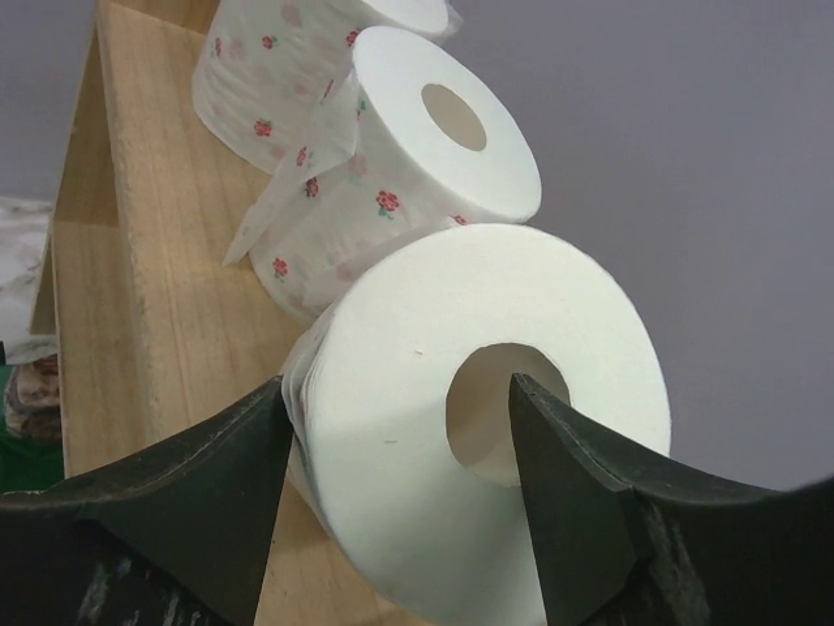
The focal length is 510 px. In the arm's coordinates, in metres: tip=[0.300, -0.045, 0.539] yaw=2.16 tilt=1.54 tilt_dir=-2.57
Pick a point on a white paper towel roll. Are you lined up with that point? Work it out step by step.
White paper towel roll: at (473, 305)
Where the gripper would land if lowered straight down: (399, 383)
Gap right in the picture ≈ -0.001 m
Gap up in the picture ≈ 0.006 m
Picture right, in the arm's axes = (cos(yaw), sin(yaw)) = (cos(2.16), sin(2.16)) = (-0.556, 0.831)
Picture up, in the arm's axes = (-sin(yaw), cos(yaw)) = (-0.831, -0.556)
Move = gap right * picture right + gap up * picture up = -0.001 * (-0.556, 0.831) + 0.006 * (-0.831, -0.556) = (-0.004, -0.004) m
New position = tip + move = (0.300, -0.045) + (-0.004, -0.004) = (0.296, -0.049) m
Distance to move = sqrt((-0.004)^2 + (-0.004)^2) = 0.006 m
Lined up (within 0.02 m)? 0.006 < 0.02, so yes
